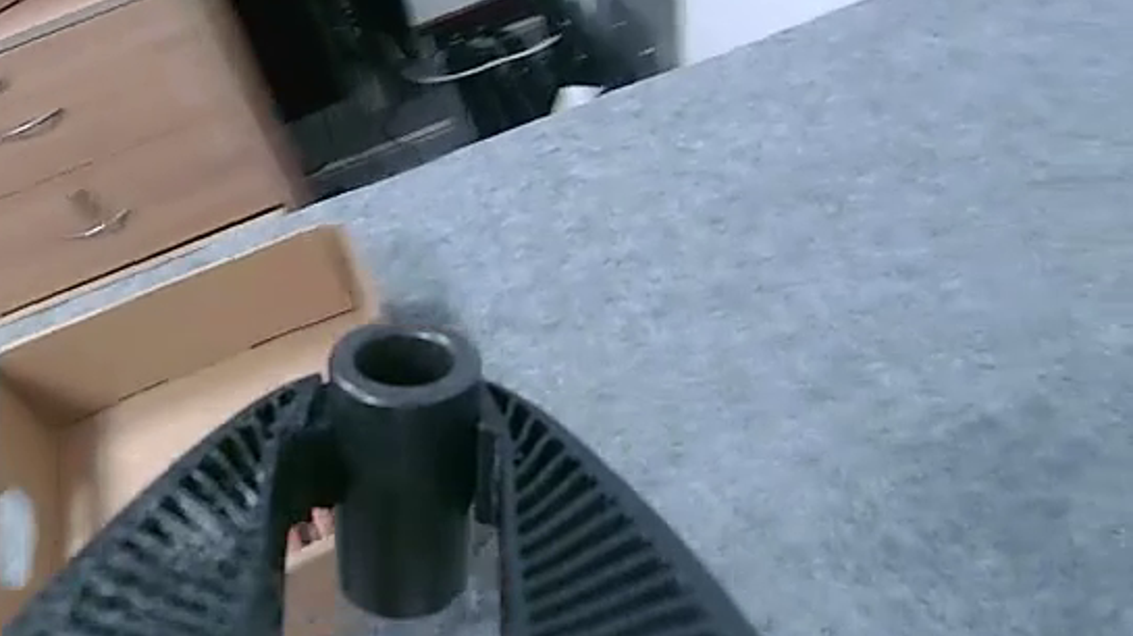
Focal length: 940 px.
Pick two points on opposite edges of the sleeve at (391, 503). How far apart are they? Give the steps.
Actual size ≈ 4.2 cm
Edges: (382, 615), (406, 327)
Apparent size = √((406 - 382)² + (615 - 327)²) = 289 px
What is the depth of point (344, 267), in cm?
50.6
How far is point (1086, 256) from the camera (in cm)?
42.4
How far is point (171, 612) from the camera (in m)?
0.09
